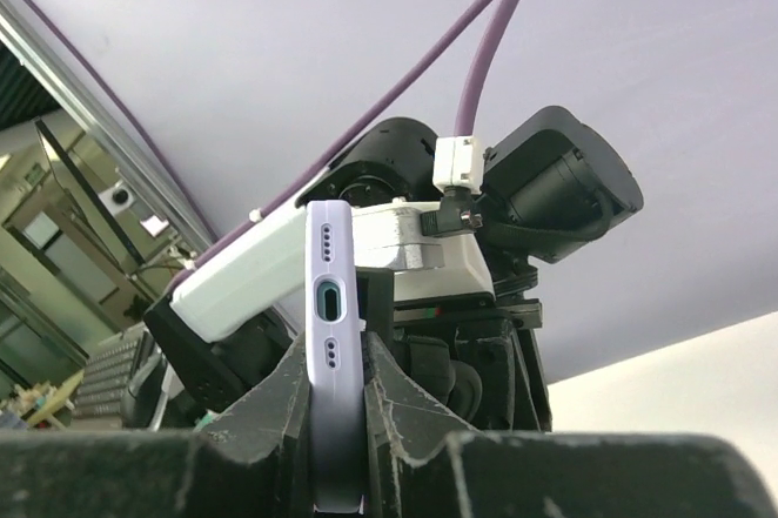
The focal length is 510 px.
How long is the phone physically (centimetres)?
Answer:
6.9 cm
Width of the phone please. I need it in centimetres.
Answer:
1.1 cm
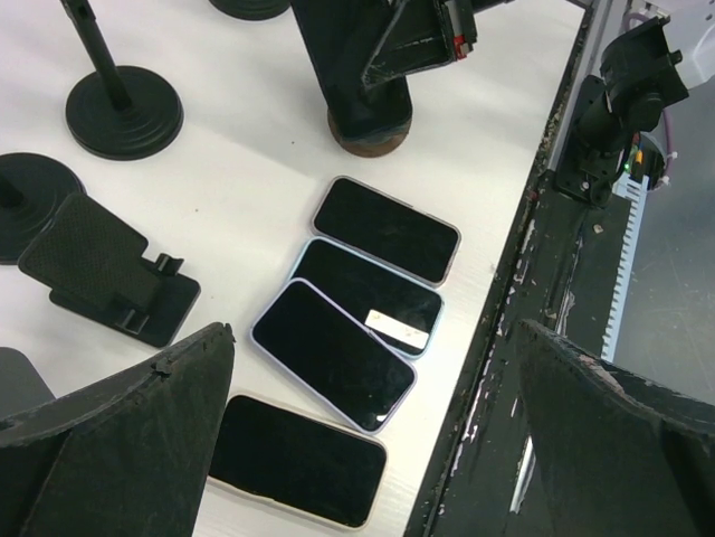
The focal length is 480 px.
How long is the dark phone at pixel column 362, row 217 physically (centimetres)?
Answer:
14.7 cm
